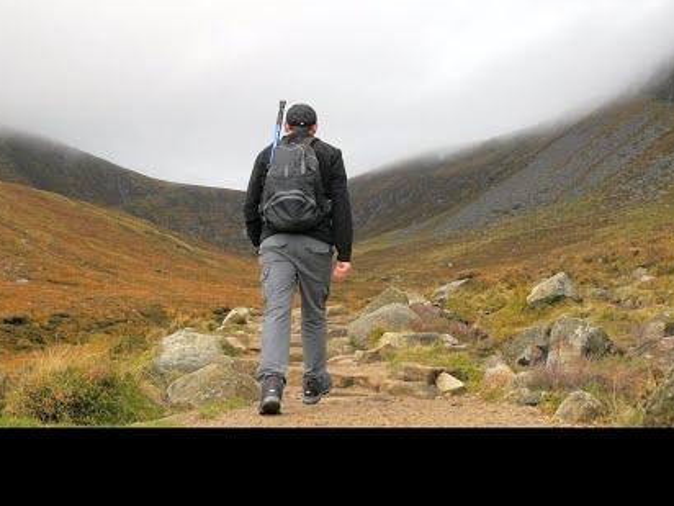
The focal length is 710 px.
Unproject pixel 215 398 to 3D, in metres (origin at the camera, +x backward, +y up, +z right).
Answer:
(-7.80, -1.57, -1.32)

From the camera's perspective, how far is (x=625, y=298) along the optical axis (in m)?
14.1

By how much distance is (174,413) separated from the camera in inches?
299

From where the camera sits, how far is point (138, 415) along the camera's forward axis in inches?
298

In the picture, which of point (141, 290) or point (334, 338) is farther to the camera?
point (141, 290)

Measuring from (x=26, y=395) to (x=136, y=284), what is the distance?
54143mm

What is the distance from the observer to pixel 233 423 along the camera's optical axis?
6.27m

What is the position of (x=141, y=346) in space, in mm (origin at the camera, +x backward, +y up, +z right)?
(-18287, -2385, -5016)

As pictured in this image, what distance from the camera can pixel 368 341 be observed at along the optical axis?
15.0 meters

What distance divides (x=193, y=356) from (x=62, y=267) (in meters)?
50.6

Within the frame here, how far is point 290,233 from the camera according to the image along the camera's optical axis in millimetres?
6284

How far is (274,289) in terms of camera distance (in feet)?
20.5

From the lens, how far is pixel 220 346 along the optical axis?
39.6 ft

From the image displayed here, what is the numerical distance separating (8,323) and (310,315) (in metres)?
28.4

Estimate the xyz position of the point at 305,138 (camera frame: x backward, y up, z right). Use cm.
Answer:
(-632, 102, -29)

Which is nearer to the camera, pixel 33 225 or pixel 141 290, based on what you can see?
pixel 141 290

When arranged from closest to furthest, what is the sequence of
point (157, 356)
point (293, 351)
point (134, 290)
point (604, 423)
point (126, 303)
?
1. point (604, 423)
2. point (157, 356)
3. point (293, 351)
4. point (126, 303)
5. point (134, 290)

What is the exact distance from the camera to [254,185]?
6.56 metres

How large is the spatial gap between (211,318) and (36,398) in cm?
2200

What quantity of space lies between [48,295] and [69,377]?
1499 inches

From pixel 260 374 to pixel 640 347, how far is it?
519 cm

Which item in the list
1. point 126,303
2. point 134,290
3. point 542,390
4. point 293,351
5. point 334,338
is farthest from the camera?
point 134,290

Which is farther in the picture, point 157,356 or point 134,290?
point 134,290
